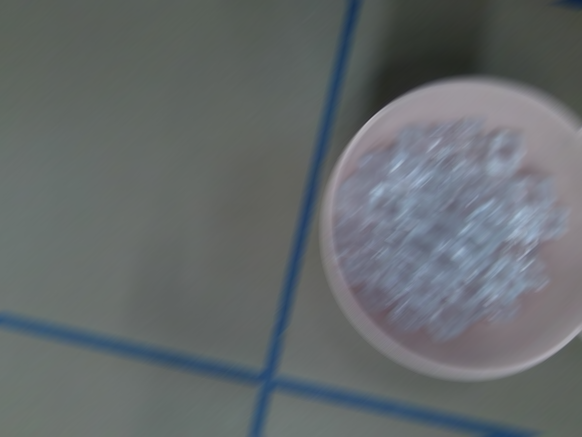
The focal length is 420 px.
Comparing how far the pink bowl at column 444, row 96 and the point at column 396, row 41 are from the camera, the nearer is the pink bowl at column 444, row 96.
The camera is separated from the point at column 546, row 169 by 13.1in.
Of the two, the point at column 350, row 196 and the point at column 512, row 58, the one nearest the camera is the point at column 350, row 196.
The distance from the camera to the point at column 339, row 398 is 14.8in.
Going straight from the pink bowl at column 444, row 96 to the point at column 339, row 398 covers 10.5in.
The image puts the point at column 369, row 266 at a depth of 13.0in.
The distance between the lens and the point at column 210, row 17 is 15.2in.
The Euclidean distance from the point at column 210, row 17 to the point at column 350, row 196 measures 8.4in.
